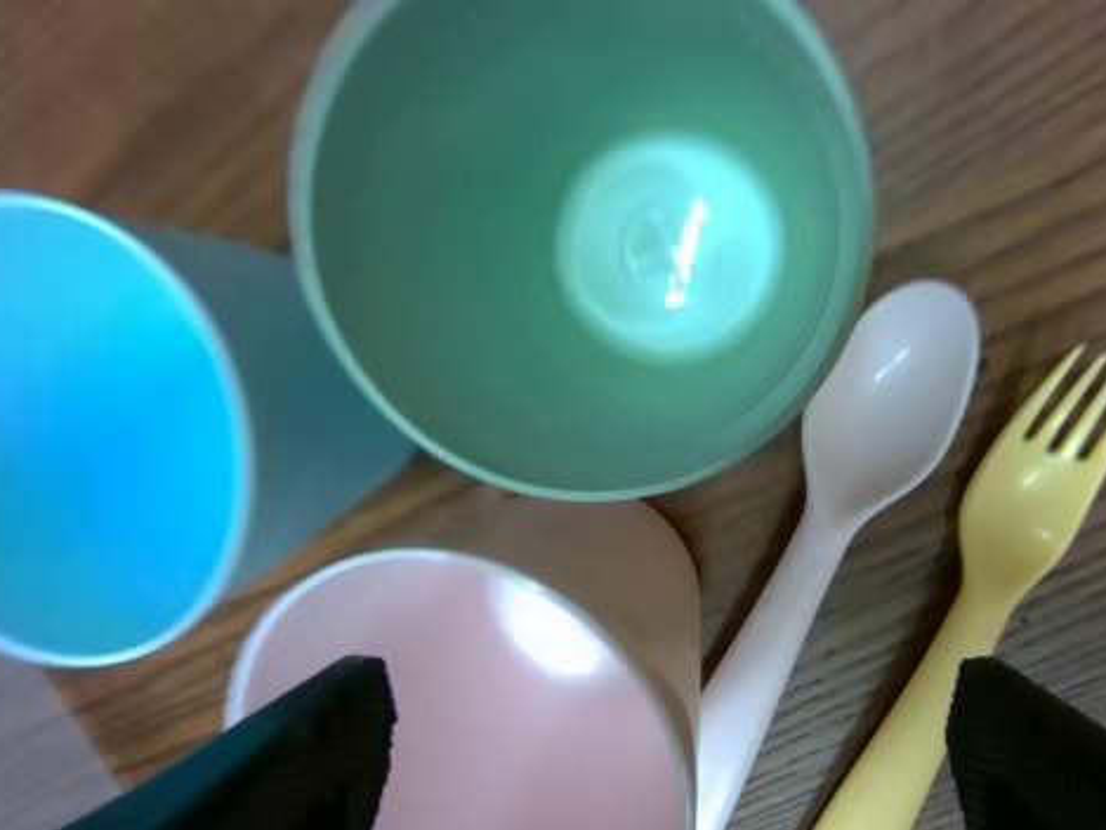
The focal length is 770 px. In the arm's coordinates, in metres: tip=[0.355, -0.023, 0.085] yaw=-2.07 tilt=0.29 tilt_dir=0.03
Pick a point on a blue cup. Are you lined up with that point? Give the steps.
Blue cup: at (76, 435)
Spot straight below the gripper: (719, 494)
Gap right in the picture ≈ -0.126 m
Gap up in the picture ≈ 0.020 m
Picture right, in the arm's axes = (cos(yaw), sin(yaw)) = (cos(-2.07), sin(-2.07)) = (-0.479, -0.878)
Picture up, in the arm's axes = (-sin(yaw), cos(yaw)) = (0.878, -0.479)
Move = gap right · picture right + gap up · picture up = -0.126 · (-0.479, -0.878) + 0.020 · (0.878, -0.479) = (0.078, 0.101) m
Goal = tip + move = (0.355, -0.023) + (0.078, 0.101) = (0.433, 0.078) m
Distance to move = √(0.078² + 0.101²) = 0.128 m
Lined up (within 0.02 m)? 0.128 ≥ 0.02, so no
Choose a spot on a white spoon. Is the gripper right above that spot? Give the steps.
White spoon: at (887, 404)
Spot straight below the gripper: (719, 494)
Gap right in the picture ≈ 0.038 m
Gap up in the picture ≈ 0.025 m
Picture right, in the arm's axes = (cos(yaw), sin(yaw)) = (cos(-2.07), sin(-2.07)) = (-0.479, -0.878)
Picture up, in the arm's axes = (-sin(yaw), cos(yaw)) = (0.878, -0.479)
Move = gap right · picture right + gap up · picture up = 0.038 · (-0.479, -0.878) + 0.025 · (0.878, -0.479) = (0.004, -0.045) m
Goal = tip + move = (0.355, -0.023) + (0.004, -0.045) = (0.359, -0.068) m
Distance to move = √(0.004² + (-0.045)²) = 0.045 m
Lined up (within 0.02 m)? 0.045 ≥ 0.02, so no
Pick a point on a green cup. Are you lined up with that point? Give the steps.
Green cup: at (583, 192)
Spot straight below the gripper: (719, 494)
Gap right in the picture ≈ -0.032 m
Gap up in the picture ≈ 0.071 m
Picture right, in the arm's axes = (cos(yaw), sin(yaw)) = (cos(-2.07), sin(-2.07)) = (-0.479, -0.878)
Picture up, in the arm's axes = (-sin(yaw), cos(yaw)) = (0.878, -0.479)
Move = gap right · picture right + gap up · picture up = -0.032 · (-0.479, -0.878) + 0.071 · (0.878, -0.479) = (0.078, -0.006) m
Goal = tip + move = (0.355, -0.023) + (0.078, -0.006) = (0.433, -0.029) m
Distance to move = √(0.078² + (-0.006)²) = 0.078 m
Lined up (within 0.02 m)? 0.078 ≥ 0.02, so no
